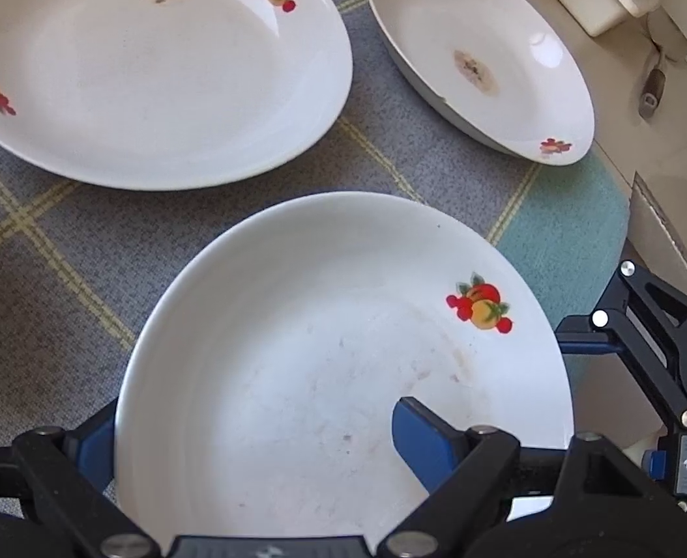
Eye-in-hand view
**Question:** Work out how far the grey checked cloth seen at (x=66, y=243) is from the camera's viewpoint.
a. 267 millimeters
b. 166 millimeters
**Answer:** b

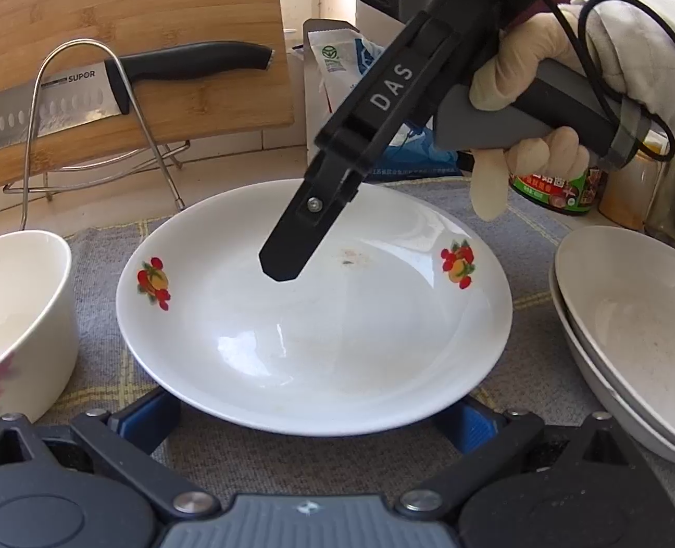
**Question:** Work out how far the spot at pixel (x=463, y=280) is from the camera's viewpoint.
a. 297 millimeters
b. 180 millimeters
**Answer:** b

